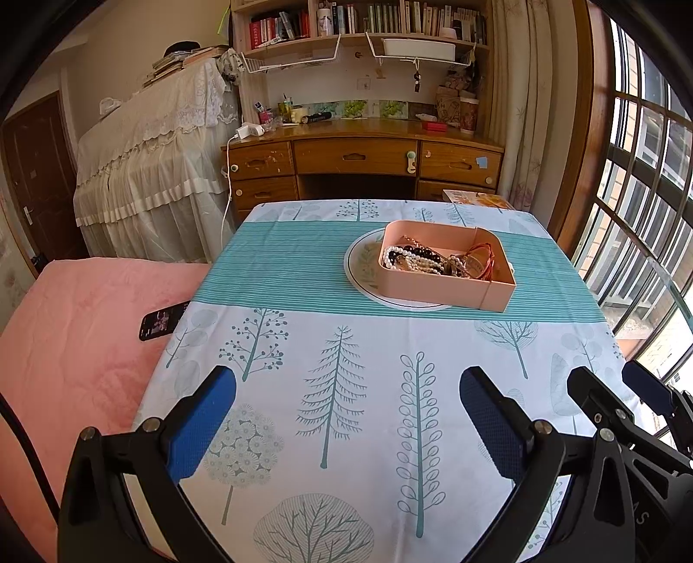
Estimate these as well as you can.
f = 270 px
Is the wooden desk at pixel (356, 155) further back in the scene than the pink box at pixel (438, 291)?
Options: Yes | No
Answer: Yes
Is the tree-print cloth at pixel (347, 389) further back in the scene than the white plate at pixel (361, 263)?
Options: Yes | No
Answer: No
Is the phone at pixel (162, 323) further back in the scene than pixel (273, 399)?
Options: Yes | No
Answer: Yes
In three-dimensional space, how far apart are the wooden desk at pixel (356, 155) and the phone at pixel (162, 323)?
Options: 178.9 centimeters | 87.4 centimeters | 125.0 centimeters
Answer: 87.4 centimeters
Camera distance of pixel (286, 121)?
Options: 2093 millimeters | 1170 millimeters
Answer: 1170 millimeters
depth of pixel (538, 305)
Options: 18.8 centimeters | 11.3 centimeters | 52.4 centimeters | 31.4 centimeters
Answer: 31.4 centimeters
